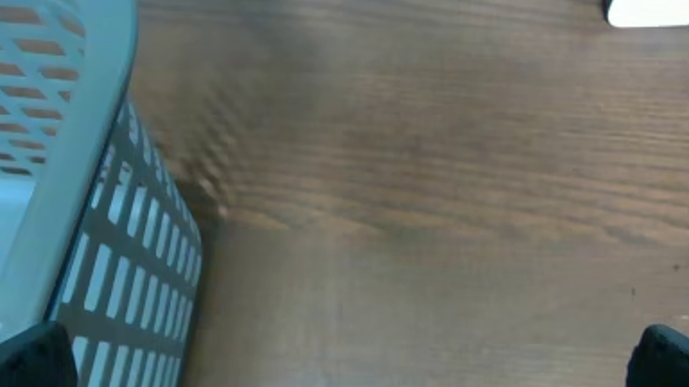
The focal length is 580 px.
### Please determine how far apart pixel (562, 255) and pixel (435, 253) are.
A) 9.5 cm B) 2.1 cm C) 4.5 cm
A

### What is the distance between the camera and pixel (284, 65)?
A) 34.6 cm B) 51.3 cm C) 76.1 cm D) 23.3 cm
B

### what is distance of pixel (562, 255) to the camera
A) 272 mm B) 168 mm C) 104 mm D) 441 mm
D

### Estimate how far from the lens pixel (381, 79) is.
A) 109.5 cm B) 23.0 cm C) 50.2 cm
C

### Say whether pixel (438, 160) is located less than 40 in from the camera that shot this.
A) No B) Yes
B

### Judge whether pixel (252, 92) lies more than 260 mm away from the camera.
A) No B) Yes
B

